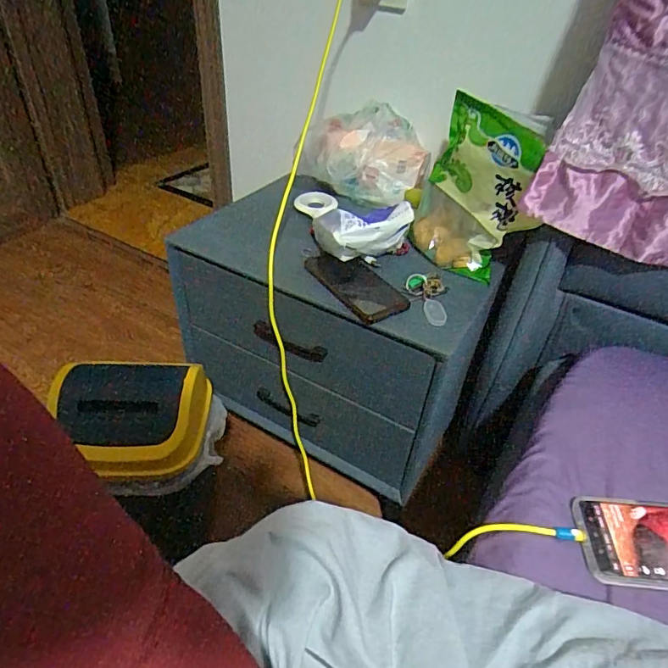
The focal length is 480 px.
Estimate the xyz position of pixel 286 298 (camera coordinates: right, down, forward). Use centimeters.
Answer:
(-6.8, -5.1, 68.7)

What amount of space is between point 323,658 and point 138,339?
1.14 m

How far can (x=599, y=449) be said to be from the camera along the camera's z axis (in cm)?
52.4

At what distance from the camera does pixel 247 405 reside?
92.1 centimetres

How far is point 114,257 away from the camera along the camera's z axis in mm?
1558

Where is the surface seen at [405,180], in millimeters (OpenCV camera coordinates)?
(132, -281, 876)

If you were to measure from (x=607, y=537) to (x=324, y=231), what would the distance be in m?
0.51

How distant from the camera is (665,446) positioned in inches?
20.64

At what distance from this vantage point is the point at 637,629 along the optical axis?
0.37m

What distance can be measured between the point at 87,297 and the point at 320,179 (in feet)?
2.86

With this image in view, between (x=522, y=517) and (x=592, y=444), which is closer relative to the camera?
(x=522, y=517)

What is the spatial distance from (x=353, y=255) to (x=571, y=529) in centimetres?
44.5

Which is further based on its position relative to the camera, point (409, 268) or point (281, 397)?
point (281, 397)

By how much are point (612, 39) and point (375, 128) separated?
416mm

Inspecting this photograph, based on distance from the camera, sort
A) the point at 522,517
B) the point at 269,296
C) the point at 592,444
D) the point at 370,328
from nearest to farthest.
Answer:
the point at 522,517 → the point at 592,444 → the point at 370,328 → the point at 269,296

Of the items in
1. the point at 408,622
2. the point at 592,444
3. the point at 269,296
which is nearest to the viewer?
the point at 408,622

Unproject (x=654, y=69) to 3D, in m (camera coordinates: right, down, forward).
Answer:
(0.356, -0.295, 0.529)

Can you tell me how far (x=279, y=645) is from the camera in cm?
32.8

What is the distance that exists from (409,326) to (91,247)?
1373 millimetres

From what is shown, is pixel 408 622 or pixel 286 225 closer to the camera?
pixel 408 622

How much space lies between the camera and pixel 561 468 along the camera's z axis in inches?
20.14

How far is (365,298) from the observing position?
66.1cm

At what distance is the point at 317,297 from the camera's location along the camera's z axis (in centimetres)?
66.8
